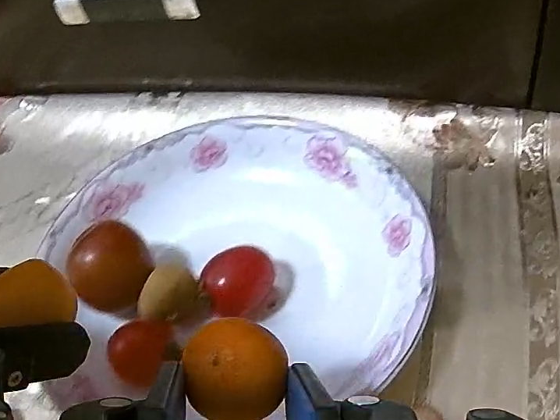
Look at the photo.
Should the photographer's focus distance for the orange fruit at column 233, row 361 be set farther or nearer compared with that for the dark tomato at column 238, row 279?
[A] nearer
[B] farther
A
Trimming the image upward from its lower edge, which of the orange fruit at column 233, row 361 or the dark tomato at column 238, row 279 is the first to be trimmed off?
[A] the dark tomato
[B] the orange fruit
B
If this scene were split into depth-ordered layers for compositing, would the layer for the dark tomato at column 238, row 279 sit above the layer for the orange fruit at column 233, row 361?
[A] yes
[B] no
B
